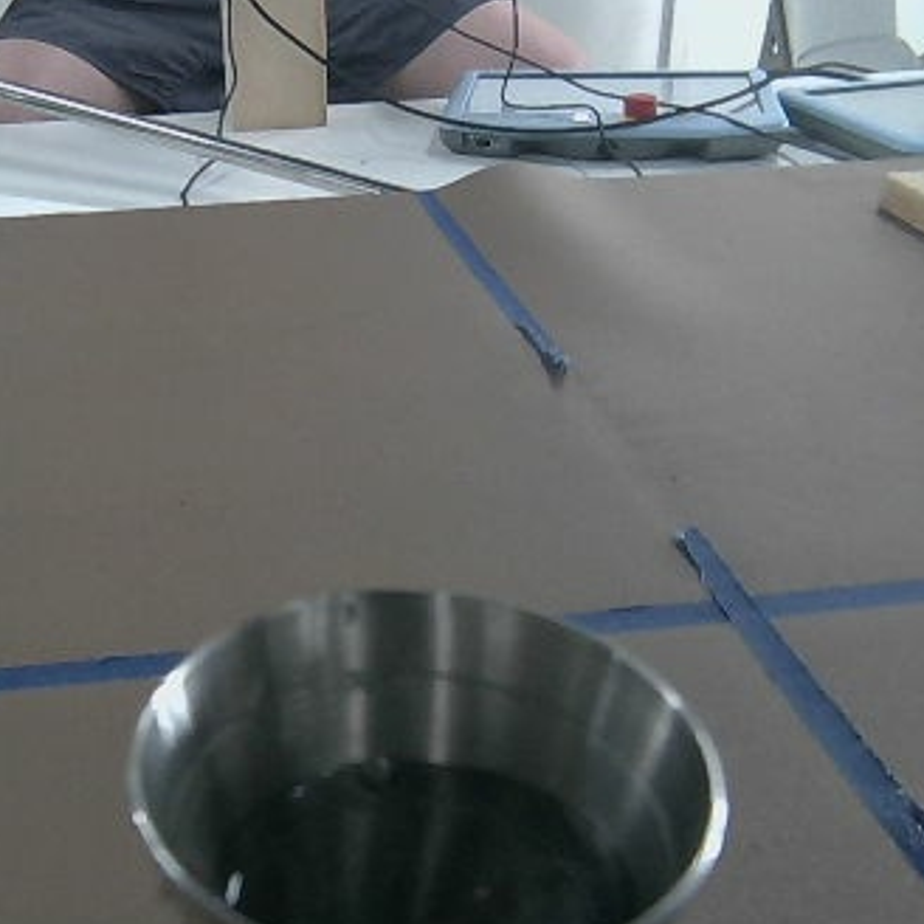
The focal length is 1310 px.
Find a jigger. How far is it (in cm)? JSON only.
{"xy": [426, 815], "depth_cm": 18.0}
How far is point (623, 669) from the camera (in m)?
0.174
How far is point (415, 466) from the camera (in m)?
0.423
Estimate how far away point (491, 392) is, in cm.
46.9
